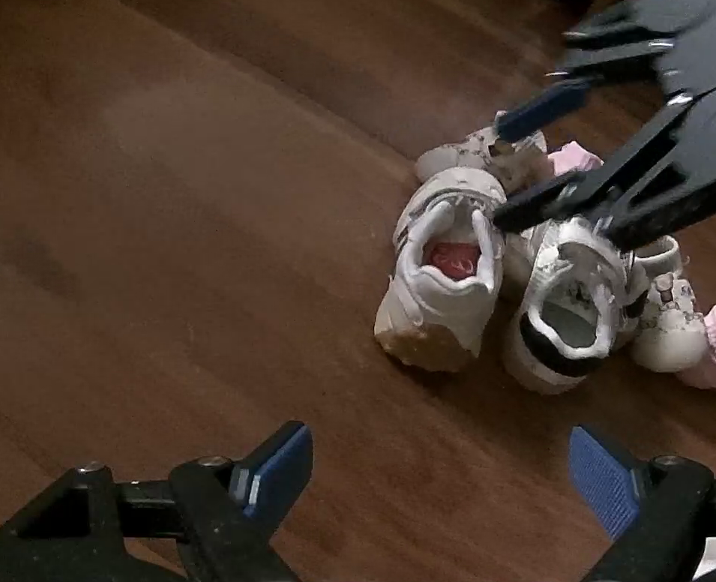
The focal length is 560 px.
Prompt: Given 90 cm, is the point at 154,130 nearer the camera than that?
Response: Yes.

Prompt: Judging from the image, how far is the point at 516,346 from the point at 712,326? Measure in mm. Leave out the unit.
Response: 203

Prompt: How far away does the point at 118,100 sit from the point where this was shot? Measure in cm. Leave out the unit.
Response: 38.4

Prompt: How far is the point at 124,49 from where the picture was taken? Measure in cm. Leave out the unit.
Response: 42.6

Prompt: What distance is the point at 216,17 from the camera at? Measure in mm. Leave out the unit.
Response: 516

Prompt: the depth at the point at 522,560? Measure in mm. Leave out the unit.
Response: 277

